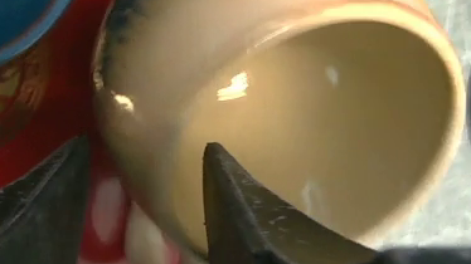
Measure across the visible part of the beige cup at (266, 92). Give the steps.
Actual size ≈ 8.4 cm
Opposite edges: (115, 155), (436, 22)
Apparent size = √((436 − 115)² + (155 − 22)²) = 347 px
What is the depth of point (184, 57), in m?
0.111
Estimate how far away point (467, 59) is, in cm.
35.0
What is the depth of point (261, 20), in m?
0.104
